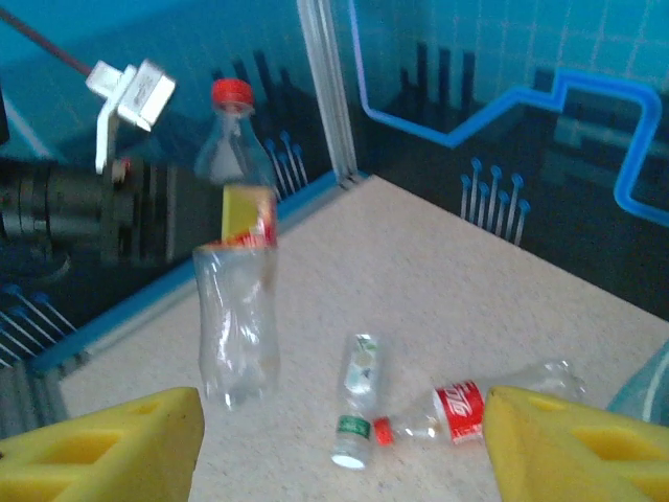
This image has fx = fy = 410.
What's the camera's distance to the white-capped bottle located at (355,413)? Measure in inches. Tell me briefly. Roughly 19.2 inches from the viewpoint.
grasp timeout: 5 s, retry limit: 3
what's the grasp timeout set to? 5 s
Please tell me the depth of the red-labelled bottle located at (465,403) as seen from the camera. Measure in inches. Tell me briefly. Maybe 17.9 inches.
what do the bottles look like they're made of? clear plastic
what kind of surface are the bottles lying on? a pale, speckled flat surface
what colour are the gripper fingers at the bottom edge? yellow
